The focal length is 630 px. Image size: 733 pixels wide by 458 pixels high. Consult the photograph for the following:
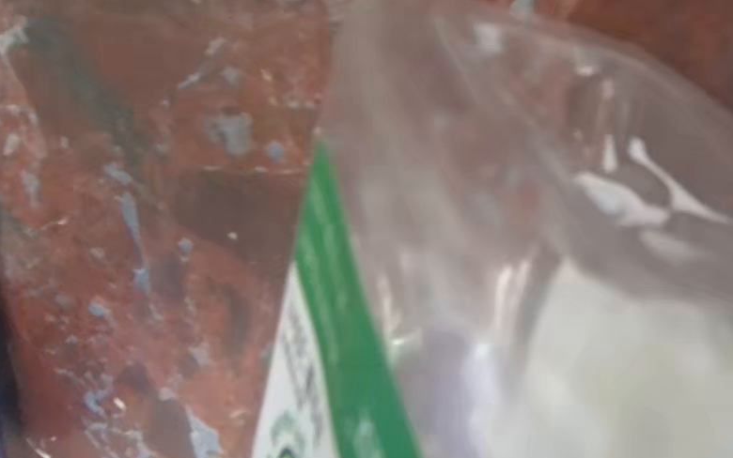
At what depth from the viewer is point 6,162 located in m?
0.14

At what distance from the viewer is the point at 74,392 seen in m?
0.16

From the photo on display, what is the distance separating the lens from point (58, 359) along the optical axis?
161mm

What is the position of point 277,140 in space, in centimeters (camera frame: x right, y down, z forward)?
(-1.4, -1.4, 11.3)

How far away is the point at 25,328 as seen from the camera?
16.1 centimetres

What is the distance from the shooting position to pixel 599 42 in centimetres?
8.2

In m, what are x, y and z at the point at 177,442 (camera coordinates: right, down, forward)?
(-0.037, 0.042, 0.155)

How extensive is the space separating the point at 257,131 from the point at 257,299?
1.24 inches

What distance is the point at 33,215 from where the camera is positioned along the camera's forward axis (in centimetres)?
14.6

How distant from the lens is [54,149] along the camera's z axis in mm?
137

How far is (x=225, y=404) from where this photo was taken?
0.14 metres

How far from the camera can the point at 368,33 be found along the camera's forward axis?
9.8cm

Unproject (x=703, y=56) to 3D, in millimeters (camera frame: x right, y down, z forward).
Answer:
(45, -22, 76)

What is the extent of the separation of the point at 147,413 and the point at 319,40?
9.0 centimetres
